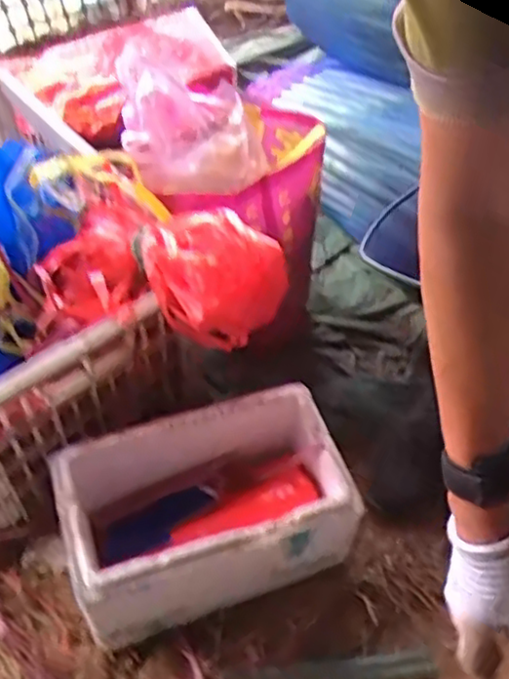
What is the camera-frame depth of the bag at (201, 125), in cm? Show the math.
Opposite edges: (155, 58), (155, 193)
True size parallel to the image plane ≈ 16.2 cm
Apparent size = 193 - 58 = 135 px
Focal length ≈ 700 px
Distance from the camera = focal length * true size / apparent size = 700 * 16.2 / 135 = 84.0 cm
